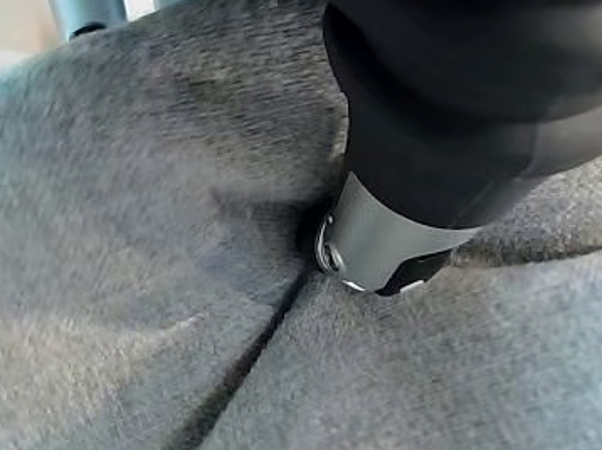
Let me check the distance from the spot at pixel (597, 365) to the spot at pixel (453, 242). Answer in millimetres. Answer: 39 mm
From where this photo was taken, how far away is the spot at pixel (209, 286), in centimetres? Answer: 9.8 cm
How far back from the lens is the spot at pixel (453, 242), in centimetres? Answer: 8.6 cm
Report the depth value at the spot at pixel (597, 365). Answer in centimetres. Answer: 10.3 cm
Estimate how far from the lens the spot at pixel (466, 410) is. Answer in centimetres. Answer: 10.2 cm
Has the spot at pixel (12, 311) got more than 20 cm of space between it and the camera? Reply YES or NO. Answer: NO
